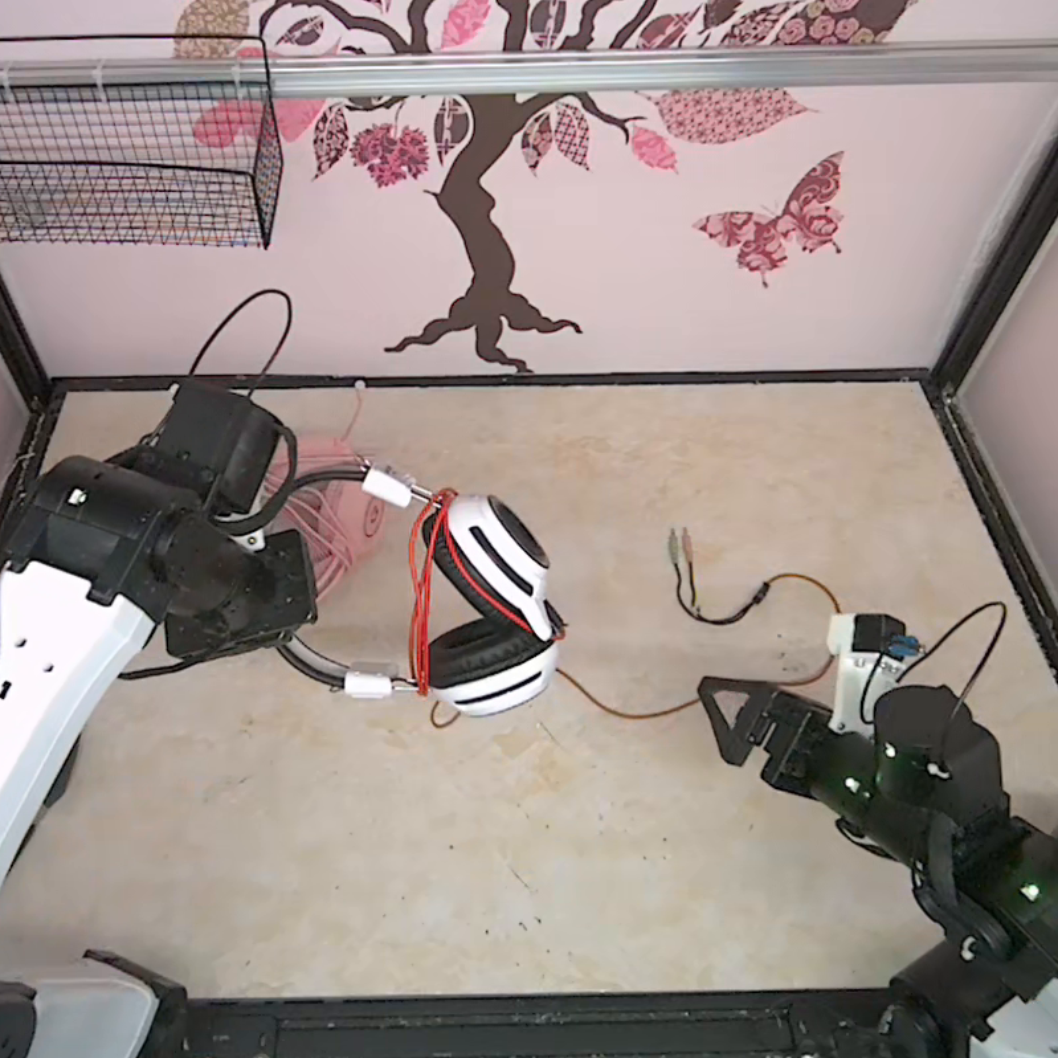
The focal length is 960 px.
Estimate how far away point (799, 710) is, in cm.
69.2
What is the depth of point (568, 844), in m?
0.869
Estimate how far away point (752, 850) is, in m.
0.871
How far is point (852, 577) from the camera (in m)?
1.046
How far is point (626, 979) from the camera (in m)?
0.801
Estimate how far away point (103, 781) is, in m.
0.908
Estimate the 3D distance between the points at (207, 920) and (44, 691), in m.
0.499
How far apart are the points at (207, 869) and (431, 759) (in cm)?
22.4
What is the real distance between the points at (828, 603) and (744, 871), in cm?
31.1
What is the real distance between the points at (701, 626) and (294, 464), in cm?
57.3
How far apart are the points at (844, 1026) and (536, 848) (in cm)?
27.7
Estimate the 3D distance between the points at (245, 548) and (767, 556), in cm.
65.6
